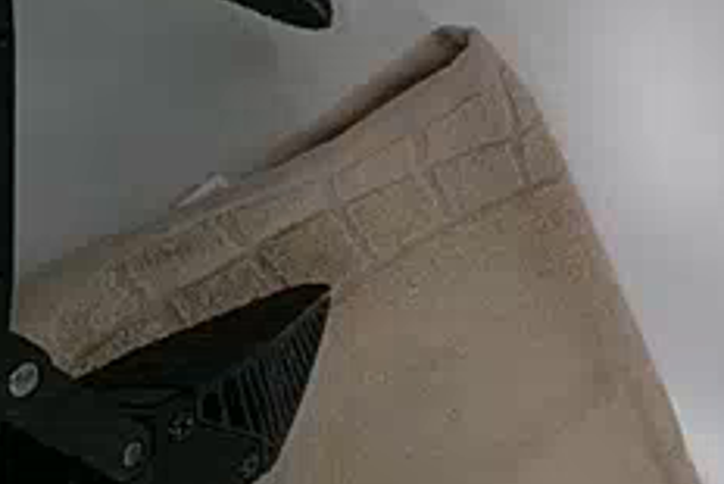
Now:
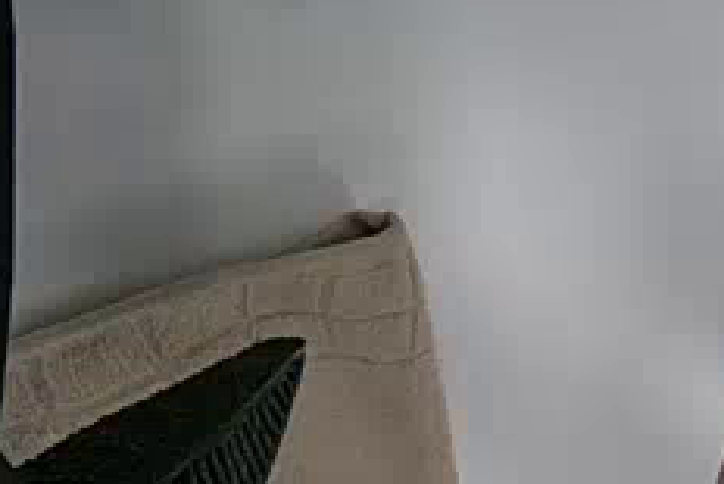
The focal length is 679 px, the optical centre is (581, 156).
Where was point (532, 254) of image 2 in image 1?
[708, 30]
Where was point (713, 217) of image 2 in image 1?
out of view
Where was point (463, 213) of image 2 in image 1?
out of view
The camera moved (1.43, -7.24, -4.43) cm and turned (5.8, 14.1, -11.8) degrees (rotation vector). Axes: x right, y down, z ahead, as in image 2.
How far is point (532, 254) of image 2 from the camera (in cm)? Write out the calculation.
In image 1: (708, 30)
Lens distortion: small
Without the rotation = (708, 30) rotated by (-5.8, -14.1, 11.8) degrees = (555, 112)
Parallax in y = 112 - 254 = -142 px
Pixels from centre = 112 - 156 = -44 px
Depth = (focal length * move down - pixels from centre * move ahead) / parallax = (679 * (-7.24) - (-44) * (-4.43)) / (-142) = (-4915.96 - 194.92) / (-142) = -5110.88 / (-142) = 36.0 cm
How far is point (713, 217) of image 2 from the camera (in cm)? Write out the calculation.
In image 1: out of view, so can't triangulate
Estimated depth ~ 49.3 cm
